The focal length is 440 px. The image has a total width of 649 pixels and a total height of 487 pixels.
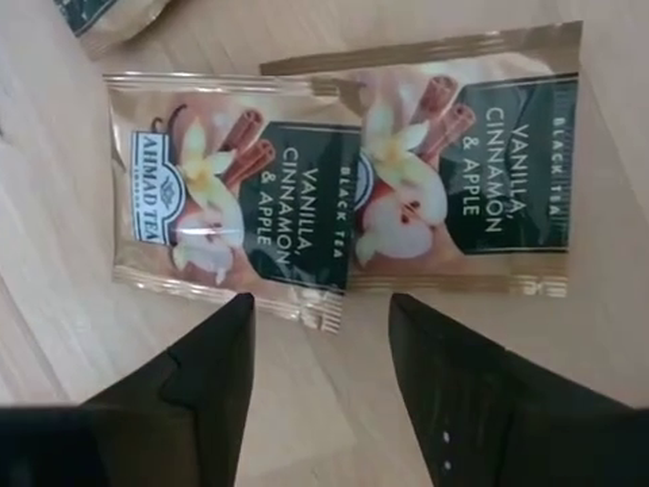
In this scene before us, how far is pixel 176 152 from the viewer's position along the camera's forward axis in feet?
0.402

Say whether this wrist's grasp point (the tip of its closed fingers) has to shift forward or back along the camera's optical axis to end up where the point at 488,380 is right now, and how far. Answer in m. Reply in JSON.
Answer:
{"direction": "back", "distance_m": 0.042}

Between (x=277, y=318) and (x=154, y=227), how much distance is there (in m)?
0.046

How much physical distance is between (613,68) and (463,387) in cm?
8.5

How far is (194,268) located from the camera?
0.130 meters

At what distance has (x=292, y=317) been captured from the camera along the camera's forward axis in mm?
125

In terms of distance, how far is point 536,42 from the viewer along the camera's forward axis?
4.26 inches

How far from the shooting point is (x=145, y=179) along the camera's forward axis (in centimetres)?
12.6

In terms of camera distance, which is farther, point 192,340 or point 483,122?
point 483,122

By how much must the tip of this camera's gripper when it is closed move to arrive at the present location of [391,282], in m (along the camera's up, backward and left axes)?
(0.008, -0.013, -0.017)

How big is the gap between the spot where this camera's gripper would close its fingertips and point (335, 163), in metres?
0.039

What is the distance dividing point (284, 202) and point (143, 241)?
49 millimetres

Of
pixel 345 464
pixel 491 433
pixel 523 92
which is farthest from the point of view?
pixel 345 464

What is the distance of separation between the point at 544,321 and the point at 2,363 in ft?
0.594

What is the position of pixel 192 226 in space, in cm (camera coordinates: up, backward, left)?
(0.5, -12.5, 3.8)

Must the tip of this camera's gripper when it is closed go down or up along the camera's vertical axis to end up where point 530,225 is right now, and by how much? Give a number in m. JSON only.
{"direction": "up", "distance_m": 0.023}

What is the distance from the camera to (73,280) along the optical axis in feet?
0.459

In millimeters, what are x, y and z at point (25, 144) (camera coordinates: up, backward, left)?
(32, -133, 97)

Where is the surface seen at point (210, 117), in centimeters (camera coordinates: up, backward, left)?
(3.5, -12.0, 3.2)

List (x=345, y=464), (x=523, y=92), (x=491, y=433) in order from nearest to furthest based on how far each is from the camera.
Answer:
(x=491, y=433) → (x=523, y=92) → (x=345, y=464)

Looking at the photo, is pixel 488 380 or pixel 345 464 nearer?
pixel 488 380

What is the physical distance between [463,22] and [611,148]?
0.047 m

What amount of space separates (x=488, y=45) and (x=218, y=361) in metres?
0.097

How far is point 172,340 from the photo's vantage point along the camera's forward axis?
5.47 inches

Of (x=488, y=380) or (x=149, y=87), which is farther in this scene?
(x=149, y=87)

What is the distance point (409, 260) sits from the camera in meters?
0.121

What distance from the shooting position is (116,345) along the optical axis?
142 mm
